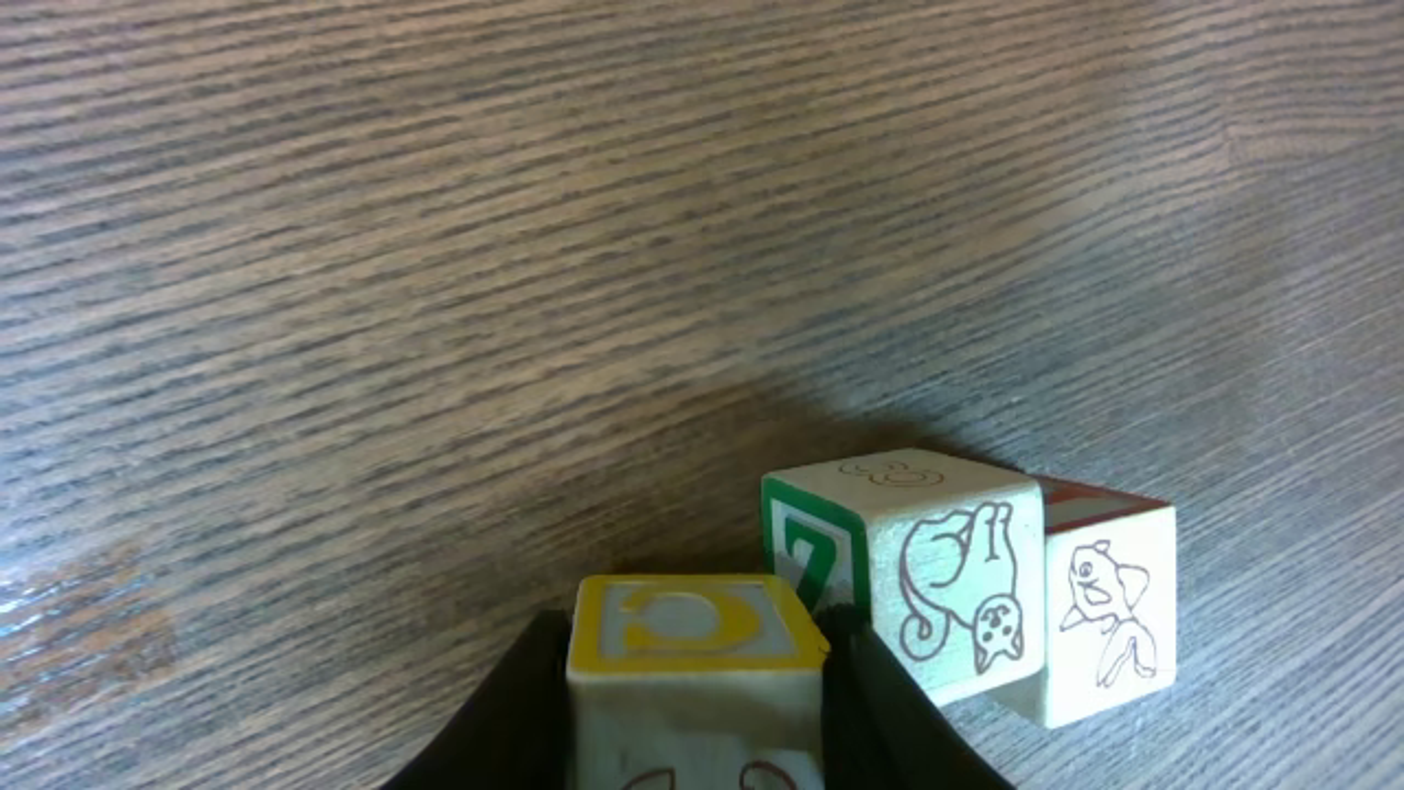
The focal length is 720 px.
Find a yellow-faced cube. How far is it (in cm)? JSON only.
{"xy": [694, 668], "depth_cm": 7.6}
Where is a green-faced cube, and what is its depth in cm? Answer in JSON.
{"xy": [904, 527], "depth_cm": 9.3}
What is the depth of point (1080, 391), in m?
0.15
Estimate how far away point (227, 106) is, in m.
0.09
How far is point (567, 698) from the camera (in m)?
0.08
